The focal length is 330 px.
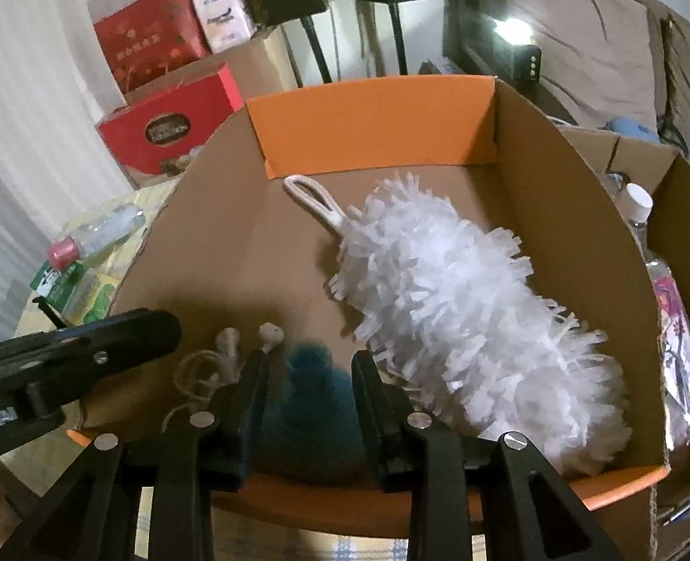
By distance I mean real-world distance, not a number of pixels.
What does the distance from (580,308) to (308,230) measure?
213 mm

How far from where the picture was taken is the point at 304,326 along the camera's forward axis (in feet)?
0.713

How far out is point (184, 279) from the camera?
19.0 centimetres

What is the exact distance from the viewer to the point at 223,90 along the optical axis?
0.517 m

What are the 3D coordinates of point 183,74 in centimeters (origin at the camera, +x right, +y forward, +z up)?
(-33.5, 53.2, 44.6)

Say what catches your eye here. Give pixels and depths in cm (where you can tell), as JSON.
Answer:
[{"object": "cardboard box", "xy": [554, 177], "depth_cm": 17.6}, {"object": "white duster", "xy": [449, 303], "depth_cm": 14.1}, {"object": "teal pompom", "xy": [312, 398]}]

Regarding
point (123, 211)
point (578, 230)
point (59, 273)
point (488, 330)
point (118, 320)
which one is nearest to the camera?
point (118, 320)

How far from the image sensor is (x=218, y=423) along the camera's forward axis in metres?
0.073

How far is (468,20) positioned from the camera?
676 millimetres

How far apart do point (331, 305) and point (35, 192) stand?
514 millimetres

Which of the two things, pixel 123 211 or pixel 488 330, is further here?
pixel 123 211

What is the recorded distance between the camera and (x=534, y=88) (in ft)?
1.426

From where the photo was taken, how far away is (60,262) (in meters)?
0.227

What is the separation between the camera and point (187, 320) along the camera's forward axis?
190 mm

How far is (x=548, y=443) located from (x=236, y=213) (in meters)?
0.263

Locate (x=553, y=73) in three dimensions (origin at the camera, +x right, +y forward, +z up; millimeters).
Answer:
(506, 527, 472)

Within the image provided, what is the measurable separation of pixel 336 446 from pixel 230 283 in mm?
159

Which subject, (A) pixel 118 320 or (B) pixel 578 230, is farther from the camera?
(B) pixel 578 230
